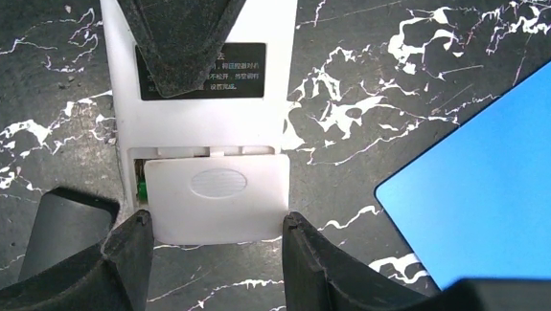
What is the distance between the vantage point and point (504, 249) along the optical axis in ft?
0.891

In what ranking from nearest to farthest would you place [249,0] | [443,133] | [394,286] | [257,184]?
[394,286]
[249,0]
[257,184]
[443,133]

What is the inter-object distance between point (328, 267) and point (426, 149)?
186 millimetres

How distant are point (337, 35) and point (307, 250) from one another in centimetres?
16.6

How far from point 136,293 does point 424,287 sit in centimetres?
21.2

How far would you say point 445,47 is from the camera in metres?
0.252

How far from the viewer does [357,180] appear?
251 mm

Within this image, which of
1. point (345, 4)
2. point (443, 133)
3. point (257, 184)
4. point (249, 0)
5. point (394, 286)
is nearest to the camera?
point (394, 286)

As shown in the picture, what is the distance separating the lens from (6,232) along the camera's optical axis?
215 mm

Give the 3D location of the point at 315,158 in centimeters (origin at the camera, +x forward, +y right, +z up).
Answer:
(24.4, 2.3, -0.2)

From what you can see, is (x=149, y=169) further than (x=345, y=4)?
No

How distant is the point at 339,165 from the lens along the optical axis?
24.8 cm

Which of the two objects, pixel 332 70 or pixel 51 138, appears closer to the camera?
pixel 51 138

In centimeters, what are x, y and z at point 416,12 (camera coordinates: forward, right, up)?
(24.6, 7.9, 8.1)

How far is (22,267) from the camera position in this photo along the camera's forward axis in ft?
0.678

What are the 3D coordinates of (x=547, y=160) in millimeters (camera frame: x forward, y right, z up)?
(271, 168, -3)

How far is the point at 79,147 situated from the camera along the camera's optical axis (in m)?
0.218

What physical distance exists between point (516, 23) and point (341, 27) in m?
0.106

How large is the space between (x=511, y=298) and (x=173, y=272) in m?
0.223

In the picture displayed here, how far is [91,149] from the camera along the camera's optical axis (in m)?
0.219

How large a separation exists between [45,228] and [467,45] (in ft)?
0.847

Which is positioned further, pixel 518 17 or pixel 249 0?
pixel 518 17

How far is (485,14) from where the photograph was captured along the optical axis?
25.4 centimetres
